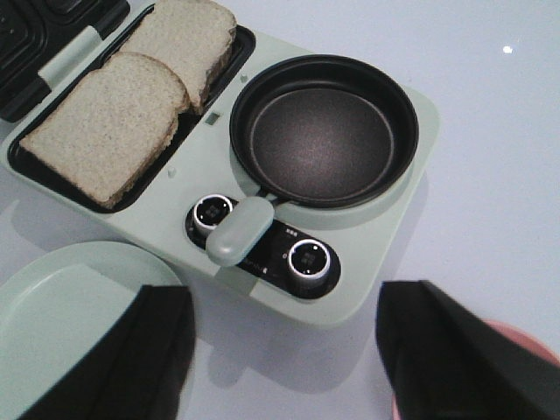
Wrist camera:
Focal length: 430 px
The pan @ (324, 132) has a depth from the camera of 40.2 cm.
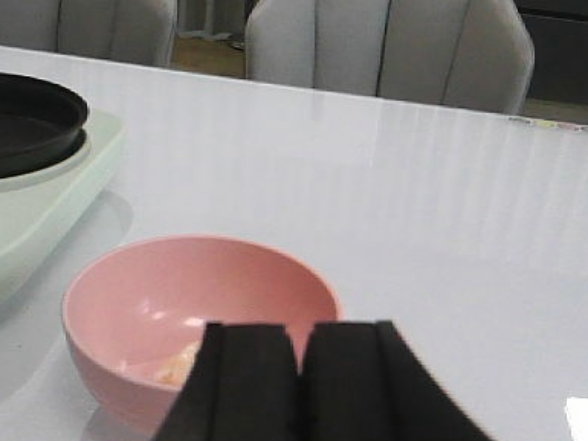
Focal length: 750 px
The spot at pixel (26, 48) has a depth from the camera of 137.7 cm.
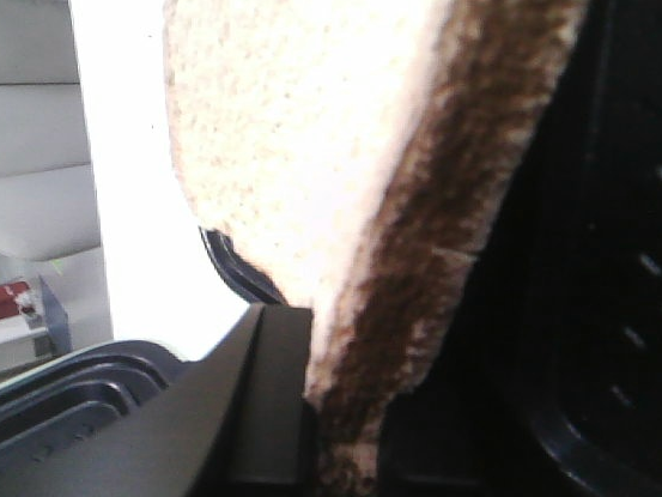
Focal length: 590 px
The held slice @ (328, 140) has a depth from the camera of 12.4 cm.
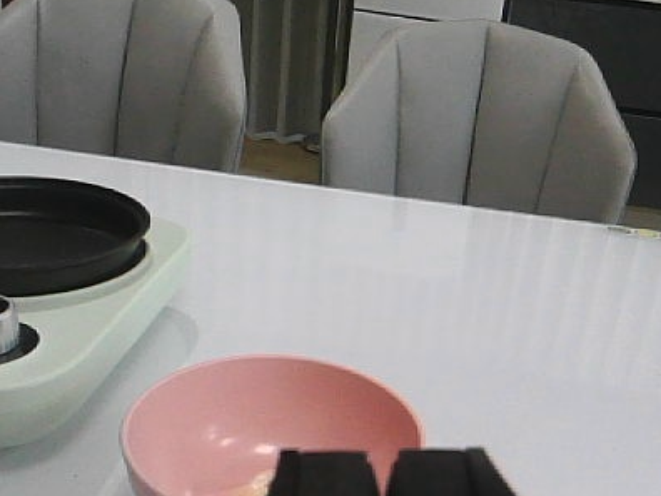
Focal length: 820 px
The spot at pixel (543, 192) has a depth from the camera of 129.3 cm.
